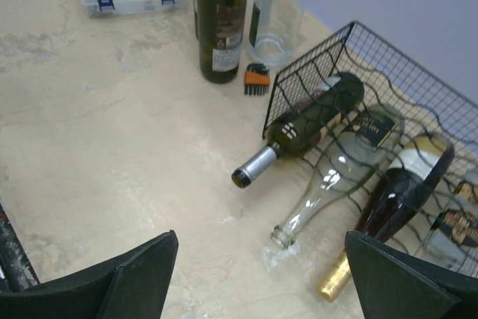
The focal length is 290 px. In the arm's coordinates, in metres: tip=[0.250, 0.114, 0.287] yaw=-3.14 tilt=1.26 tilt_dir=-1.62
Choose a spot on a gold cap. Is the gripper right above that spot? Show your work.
Gold cap: at (338, 277)
Spot straight below the gripper: (228, 295)
Offset right in the image ≈ 0.136 m
Offset up in the image ≈ 0.018 m
Image right, in the arm's axes = (cos(yaw), sin(yaw)) = (cos(-3.14), sin(-3.14)) = (-1.000, -0.002)
Image up, in the arm's axes = (-sin(yaw), cos(yaw)) = (0.002, -1.000)
Move = offset right × image right + offset up × image up = 0.136 × (-1.000, -0.002) + 0.018 × (0.002, -1.000) = (-0.136, -0.018) m
New position = tip + move = (0.250, 0.114) + (-0.136, -0.018) = (0.114, 0.096) m
Distance to move = √((-0.136)² + (-0.018)²) = 0.137 m
Lined up (within 0.02 m)? 0.137 ≥ 0.02, so no
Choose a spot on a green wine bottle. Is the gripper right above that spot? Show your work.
Green wine bottle: at (227, 33)
Spot straight below the gripper: (228, 295)
Offset right in the image ≈ -0.027 m
Offset up in the image ≈ 0.362 m
Image right, in the arm's axes = (cos(yaw), sin(yaw)) = (cos(-3.14), sin(-3.14)) = (-1.000, -0.002)
Image up, in the arm's axes = (-sin(yaw), cos(yaw)) = (0.002, -1.000)
Move = offset right × image right + offset up × image up = -0.027 × (-1.000, -0.002) + 0.362 × (0.002, -1.000) = (0.028, -0.362) m
New position = tip + move = (0.250, 0.114) + (0.028, -0.362) = (0.278, -0.248) m
Distance to move = √(0.028² + (-0.362)²) = 0.363 m
Lined up (within 0.02 m)? 0.363 ≥ 0.02, so no
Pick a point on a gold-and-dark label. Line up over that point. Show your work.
Gold-and-dark label: at (466, 231)
Spot straight below the gripper: (228, 295)
Offset right in the image ≈ 0.312 m
Offset up in the image ≈ 0.072 m
Image right, in the arm's axes = (cos(yaw), sin(yaw)) = (cos(-3.14), sin(-3.14)) = (-1.000, -0.002)
Image up, in the arm's axes = (-sin(yaw), cos(yaw)) = (0.002, -1.000)
Move = offset right × image right + offset up × image up = 0.312 × (-1.000, -0.002) + 0.072 × (0.002, -1.000) = (-0.312, -0.073) m
New position = tip + move = (0.250, 0.114) + (-0.312, -0.073) = (-0.062, 0.041) m
Distance to move = √((-0.312)² + (-0.073)²) = 0.320 m
Lined up before moving (within 0.02 m)? 0.320 ≥ 0.02, so no
